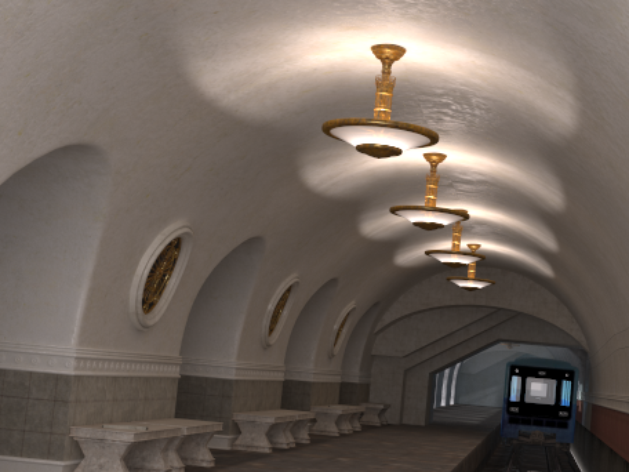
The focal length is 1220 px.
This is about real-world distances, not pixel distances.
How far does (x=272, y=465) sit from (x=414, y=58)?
623cm

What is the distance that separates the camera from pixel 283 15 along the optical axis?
957 centimetres

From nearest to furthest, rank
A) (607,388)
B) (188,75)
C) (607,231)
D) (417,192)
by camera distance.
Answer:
(188,75) < (607,231) < (417,192) < (607,388)

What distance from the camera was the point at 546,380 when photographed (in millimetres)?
35383

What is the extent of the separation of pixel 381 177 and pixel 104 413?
5.82 metres

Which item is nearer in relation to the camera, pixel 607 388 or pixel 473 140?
pixel 473 140

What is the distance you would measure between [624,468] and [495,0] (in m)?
12.3

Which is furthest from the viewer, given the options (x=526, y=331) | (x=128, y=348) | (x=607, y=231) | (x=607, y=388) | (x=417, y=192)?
(x=526, y=331)

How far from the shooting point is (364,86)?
1187 cm

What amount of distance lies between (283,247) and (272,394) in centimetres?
346

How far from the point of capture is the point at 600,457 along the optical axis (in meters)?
25.6

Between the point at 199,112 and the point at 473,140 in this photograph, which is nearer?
the point at 199,112

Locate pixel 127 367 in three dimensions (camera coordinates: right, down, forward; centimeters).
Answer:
(-191, 136, 1282)

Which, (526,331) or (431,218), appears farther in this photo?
(526,331)

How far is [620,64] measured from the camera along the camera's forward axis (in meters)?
7.81

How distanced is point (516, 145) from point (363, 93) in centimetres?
207

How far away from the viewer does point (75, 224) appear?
1125 cm

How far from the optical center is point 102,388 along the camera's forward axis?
12.2 metres

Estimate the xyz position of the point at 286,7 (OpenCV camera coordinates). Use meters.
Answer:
(-0.21, -1.73, 9.39)

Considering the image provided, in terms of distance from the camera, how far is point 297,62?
10824mm

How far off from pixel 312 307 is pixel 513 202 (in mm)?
6393

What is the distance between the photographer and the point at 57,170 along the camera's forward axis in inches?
427

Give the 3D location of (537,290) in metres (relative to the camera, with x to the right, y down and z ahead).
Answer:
(5.34, 1.31, 29.00)
